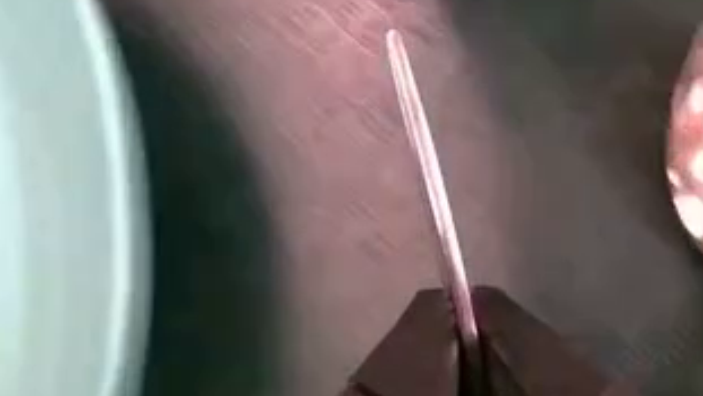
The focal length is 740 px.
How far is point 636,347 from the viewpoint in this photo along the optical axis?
0.451ft

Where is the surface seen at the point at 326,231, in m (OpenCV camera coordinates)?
(-0.005, 0.007, 0.163)

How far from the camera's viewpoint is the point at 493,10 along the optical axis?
165 mm

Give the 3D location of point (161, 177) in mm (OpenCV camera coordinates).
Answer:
(-45, -5, 179)

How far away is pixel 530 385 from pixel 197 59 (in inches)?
5.32

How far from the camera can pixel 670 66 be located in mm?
149

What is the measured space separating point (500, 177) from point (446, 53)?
0.032m

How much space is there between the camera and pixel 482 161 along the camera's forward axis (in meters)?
0.156

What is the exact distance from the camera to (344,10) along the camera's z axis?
176 mm

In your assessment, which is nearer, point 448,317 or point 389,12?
point 448,317

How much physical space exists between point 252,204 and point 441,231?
0.146 feet

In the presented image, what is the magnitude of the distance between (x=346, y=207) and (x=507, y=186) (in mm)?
35

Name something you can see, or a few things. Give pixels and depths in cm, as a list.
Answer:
- fork [441, 216]: 15.6 cm

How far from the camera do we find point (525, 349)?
0.269ft

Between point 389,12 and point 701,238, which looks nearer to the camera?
point 701,238

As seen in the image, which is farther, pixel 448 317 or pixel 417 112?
pixel 417 112

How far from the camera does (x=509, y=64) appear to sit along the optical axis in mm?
160

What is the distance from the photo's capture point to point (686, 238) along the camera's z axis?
0.459 feet
